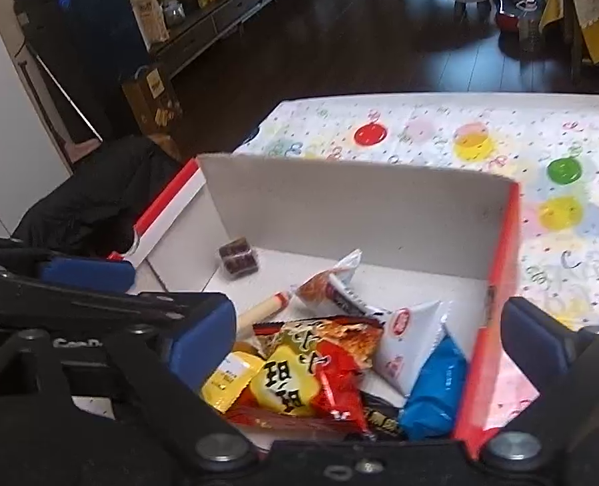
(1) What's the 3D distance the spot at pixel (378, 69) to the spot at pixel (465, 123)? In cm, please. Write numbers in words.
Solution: One hundred ninety-three centimetres.
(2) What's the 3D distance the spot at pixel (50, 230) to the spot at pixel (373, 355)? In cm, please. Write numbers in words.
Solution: Forty-six centimetres.
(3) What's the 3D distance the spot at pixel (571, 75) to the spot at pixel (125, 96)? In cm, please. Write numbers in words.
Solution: Two hundred four centimetres.
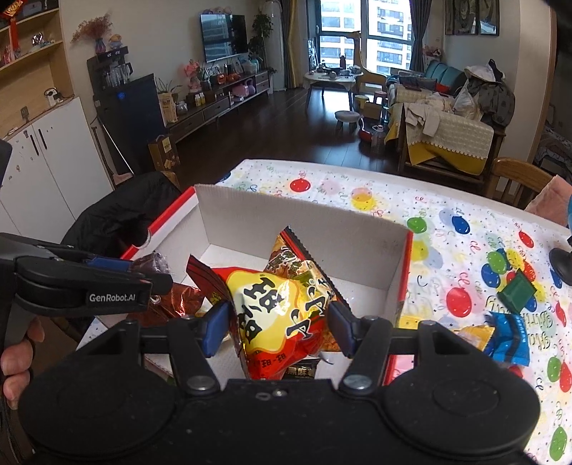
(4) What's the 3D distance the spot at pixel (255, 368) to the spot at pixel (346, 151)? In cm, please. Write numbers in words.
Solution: Two hundred forty-one centimetres.
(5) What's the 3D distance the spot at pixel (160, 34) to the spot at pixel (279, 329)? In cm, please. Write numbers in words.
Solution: Three hundred seven centimetres.
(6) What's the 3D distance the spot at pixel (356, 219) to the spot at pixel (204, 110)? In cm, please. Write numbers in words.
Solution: Two hundred eighty-one centimetres.
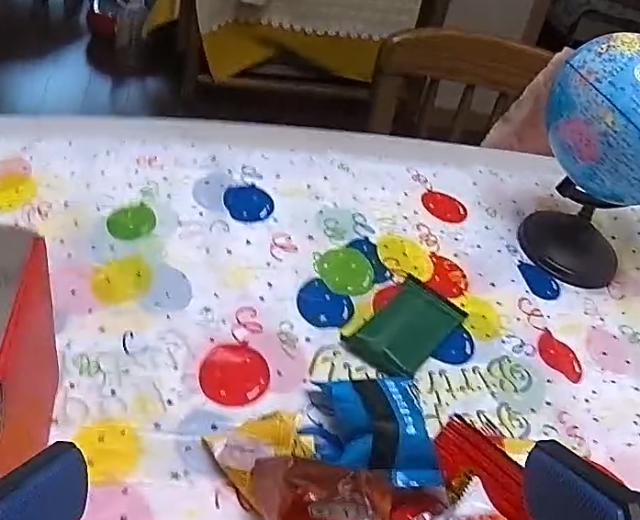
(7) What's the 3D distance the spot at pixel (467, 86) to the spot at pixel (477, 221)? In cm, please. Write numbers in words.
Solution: Fifty centimetres.
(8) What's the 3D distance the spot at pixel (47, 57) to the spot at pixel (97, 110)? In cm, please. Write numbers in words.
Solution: Forty-eight centimetres.
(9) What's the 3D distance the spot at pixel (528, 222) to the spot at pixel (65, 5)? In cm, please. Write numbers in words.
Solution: Two hundred seventy-one centimetres.
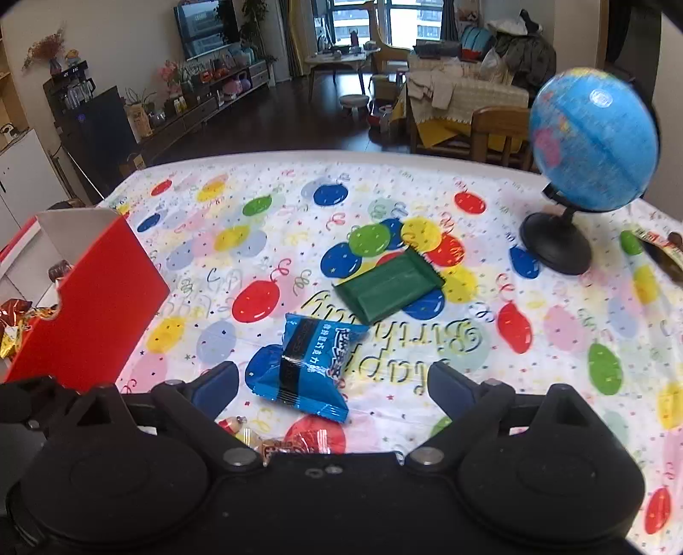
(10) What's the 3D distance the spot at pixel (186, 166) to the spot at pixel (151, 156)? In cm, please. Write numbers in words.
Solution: Two hundred eleven centimetres.
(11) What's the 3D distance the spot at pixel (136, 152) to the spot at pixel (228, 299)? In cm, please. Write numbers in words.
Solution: Two hundred thirty-four centimetres.
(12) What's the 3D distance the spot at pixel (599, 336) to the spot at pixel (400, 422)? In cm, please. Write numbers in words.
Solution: Twenty-one centimetres.
